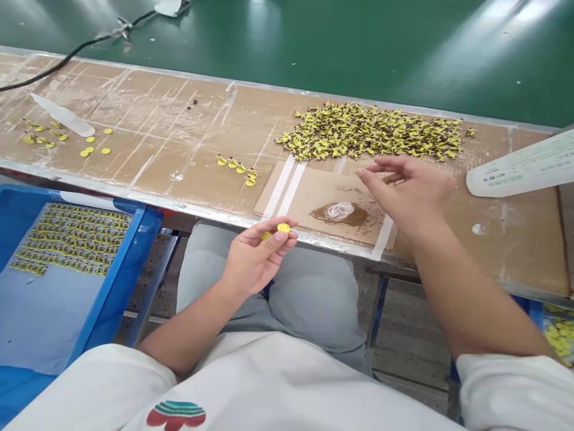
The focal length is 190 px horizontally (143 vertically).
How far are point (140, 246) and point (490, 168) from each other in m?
0.784

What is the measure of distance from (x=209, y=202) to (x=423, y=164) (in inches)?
12.49

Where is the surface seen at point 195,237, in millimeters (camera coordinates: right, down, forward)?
(-206, 64, 392)

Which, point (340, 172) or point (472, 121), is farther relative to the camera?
point (472, 121)

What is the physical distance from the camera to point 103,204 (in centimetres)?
41.4

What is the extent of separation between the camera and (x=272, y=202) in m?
0.338

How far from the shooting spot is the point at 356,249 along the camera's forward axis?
33.5cm

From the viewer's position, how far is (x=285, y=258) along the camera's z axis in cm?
41.9

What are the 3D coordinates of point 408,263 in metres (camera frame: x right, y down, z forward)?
(0.191, 0.102, 0.340)

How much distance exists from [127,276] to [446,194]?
2.201 ft

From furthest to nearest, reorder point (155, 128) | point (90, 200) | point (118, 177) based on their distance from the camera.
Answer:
point (90, 200), point (155, 128), point (118, 177)

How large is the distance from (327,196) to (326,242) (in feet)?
0.355

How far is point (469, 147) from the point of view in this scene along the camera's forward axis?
42.6cm

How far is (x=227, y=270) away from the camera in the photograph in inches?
9.23

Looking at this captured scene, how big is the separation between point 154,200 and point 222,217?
145 millimetres

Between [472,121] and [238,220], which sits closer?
[238,220]

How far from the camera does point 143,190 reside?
0.322 meters

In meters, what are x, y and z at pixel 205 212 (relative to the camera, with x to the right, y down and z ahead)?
(-0.149, -0.008, 0.323)

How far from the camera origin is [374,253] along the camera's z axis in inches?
13.30

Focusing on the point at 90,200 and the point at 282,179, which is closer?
the point at 282,179

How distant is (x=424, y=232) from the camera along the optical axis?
0.847 ft

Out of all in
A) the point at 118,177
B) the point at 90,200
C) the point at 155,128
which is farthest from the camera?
the point at 90,200

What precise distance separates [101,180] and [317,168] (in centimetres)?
42.8
